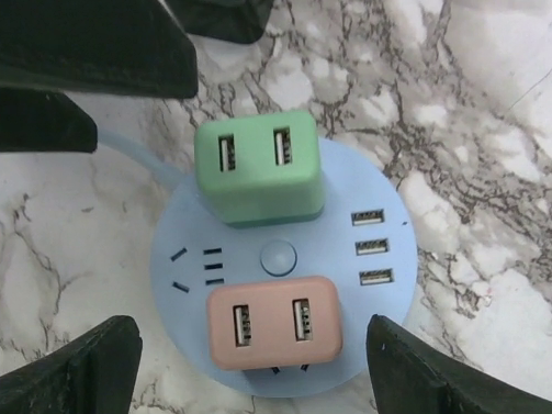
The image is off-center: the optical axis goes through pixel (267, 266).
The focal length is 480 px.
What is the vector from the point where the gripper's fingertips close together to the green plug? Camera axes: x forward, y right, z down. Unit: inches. (0.0, 0.1, -2.1)
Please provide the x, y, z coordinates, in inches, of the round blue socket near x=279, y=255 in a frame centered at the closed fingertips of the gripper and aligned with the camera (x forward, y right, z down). (1.6, 0.4, -0.9)
